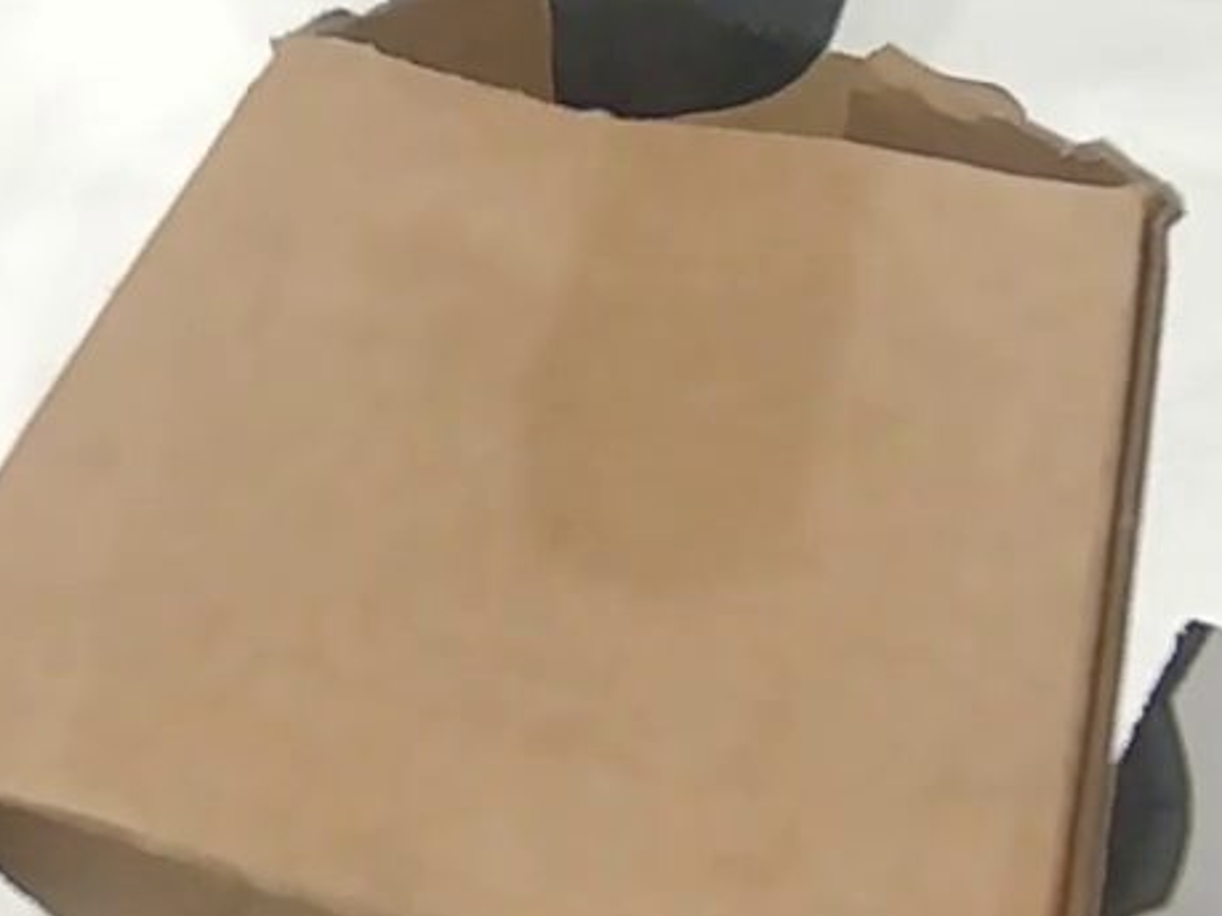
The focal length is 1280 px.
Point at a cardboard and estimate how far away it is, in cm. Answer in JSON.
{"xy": [536, 624], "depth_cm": 8.9}
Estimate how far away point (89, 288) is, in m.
0.220
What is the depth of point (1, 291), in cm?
22.1
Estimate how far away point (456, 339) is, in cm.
10.3
